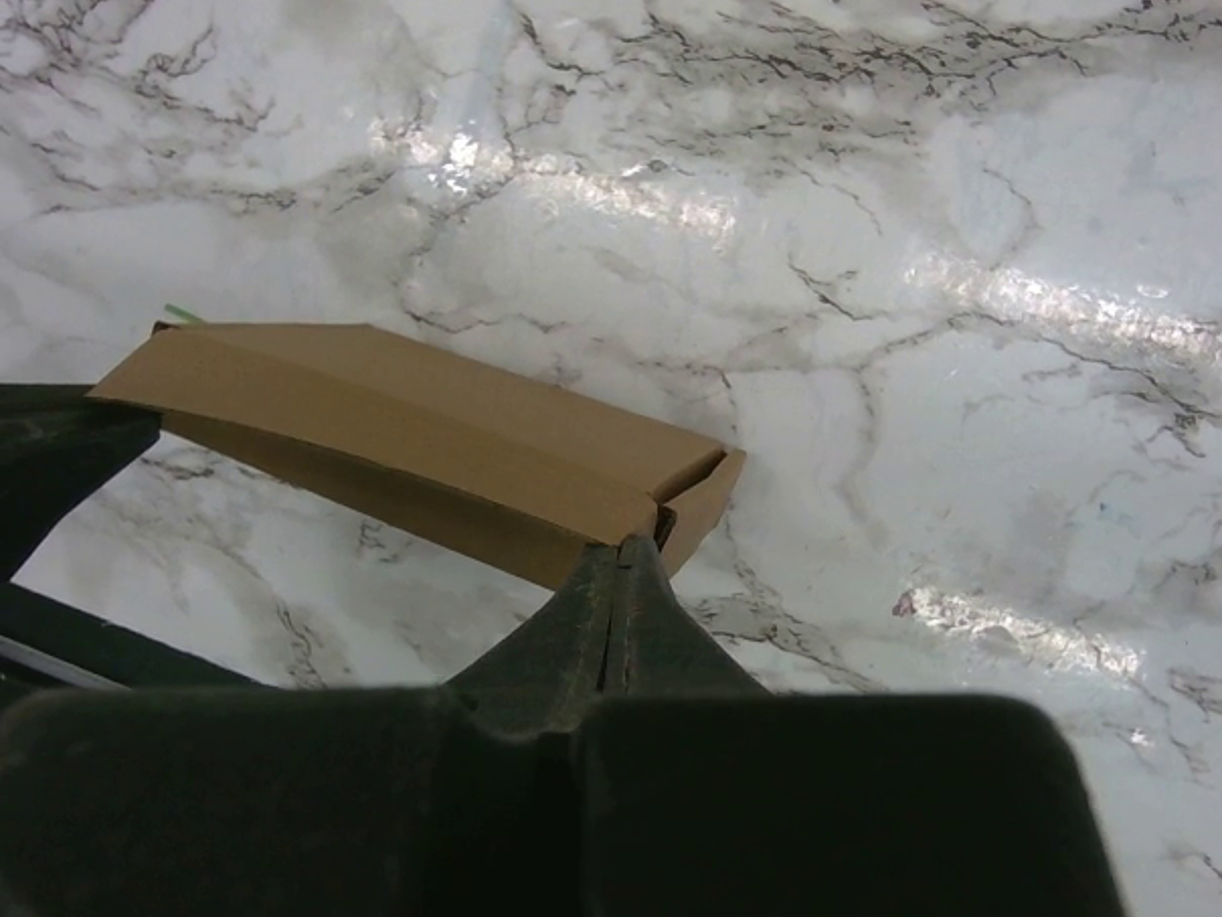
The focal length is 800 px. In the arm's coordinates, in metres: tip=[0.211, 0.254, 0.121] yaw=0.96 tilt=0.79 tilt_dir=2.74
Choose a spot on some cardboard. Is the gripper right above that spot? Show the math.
Cardboard: pixel (510, 468)
Spot straight below the gripper: (702, 480)
Offset right in the picture ~ -0.024 m
Offset up in the picture ~ 0.015 m
Picture right, in the arm's axes = (cos(yaw), sin(yaw)) = (cos(0.96), sin(0.96)) = (0.574, 0.819)
Picture up, in the arm's axes = (-sin(yaw), cos(yaw)) = (-0.819, 0.574)
Move = offset right * picture right + offset up * picture up = -0.024 * (0.574, 0.819) + 0.015 * (-0.819, 0.574) = (-0.026, -0.011) m
New position = tip + move = (0.211, 0.254) + (-0.026, -0.011) = (0.185, 0.243) m
Distance to move = sqrt((-0.026)**2 + (-0.011)**2) = 0.028 m
Lined up (within 0.02 m)? 0.028 >= 0.02, so no
